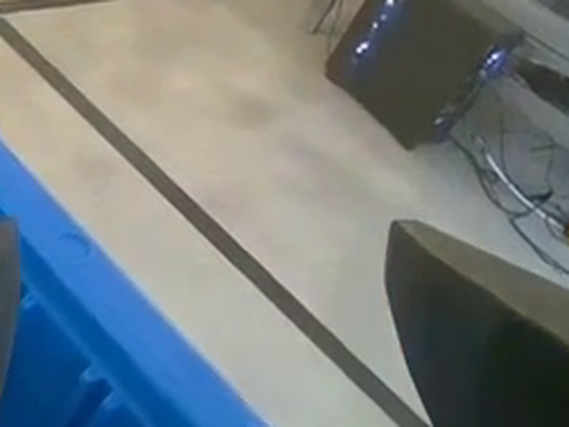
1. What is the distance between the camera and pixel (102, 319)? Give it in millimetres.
About 172 mm.
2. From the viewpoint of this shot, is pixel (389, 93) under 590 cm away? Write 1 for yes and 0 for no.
1
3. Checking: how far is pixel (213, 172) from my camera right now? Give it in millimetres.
Around 2048 mm.
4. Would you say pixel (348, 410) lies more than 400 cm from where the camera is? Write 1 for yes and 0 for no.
0
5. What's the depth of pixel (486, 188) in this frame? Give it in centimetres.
Its depth is about 272.7 cm.
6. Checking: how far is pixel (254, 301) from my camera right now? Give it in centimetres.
It's 176.7 cm away.
